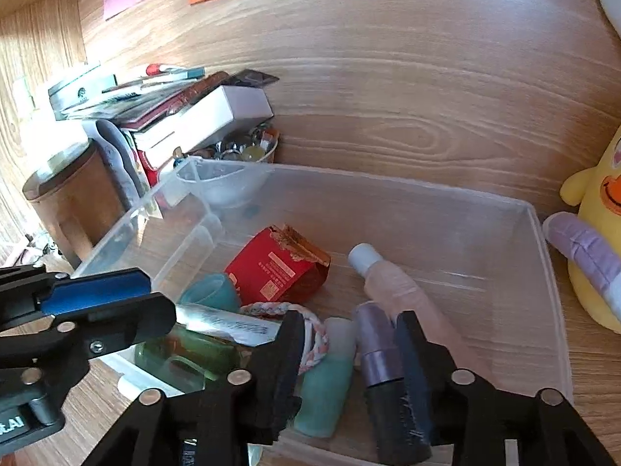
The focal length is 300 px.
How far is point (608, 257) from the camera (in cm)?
12.7
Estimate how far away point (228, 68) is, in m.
0.26
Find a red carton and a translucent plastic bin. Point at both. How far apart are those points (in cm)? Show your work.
Red carton: at (278, 267), depth ≈ 19.3 cm
Translucent plastic bin: at (474, 249), depth ≈ 19.9 cm
Gap in the image plane ≈ 13.3 cm
Depth gap = 19.9 - 19.3 = 0.6 cm
Total distance = sqrt(gap in the image plane^2 + depth gap^2) = sqrt(13.3^2 + 0.6^2) = 13.3 cm
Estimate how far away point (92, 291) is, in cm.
9.7
